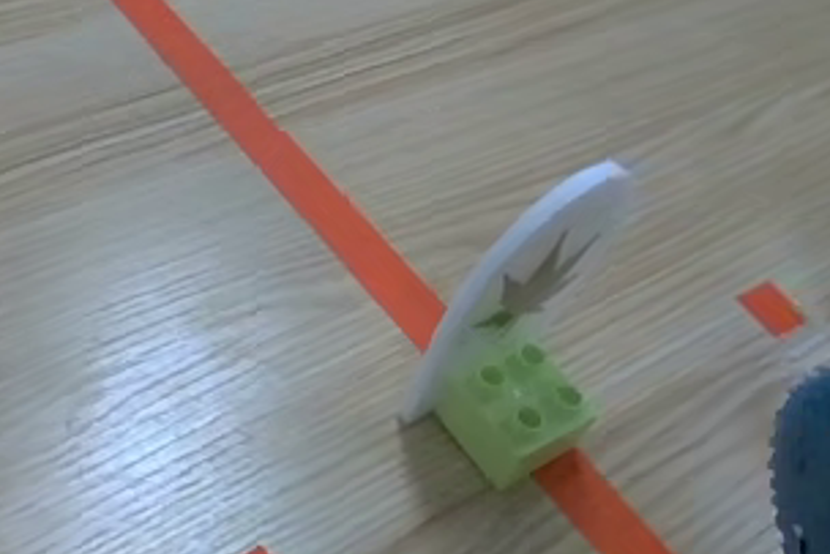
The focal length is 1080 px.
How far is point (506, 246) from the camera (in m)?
0.262
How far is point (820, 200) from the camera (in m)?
0.411
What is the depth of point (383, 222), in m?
0.373
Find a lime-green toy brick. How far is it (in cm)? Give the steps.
Pixel: (514, 410)
Edges: (460, 443), (553, 363)
Size in the image = √((553 − 460)² + (443 − 363)²) = 123 px
Real size ≈ 3.5 cm
Distance = focal length × real size ÷ size in the image = 1080 × 3.5 ÷ 123 = 30.7 cm
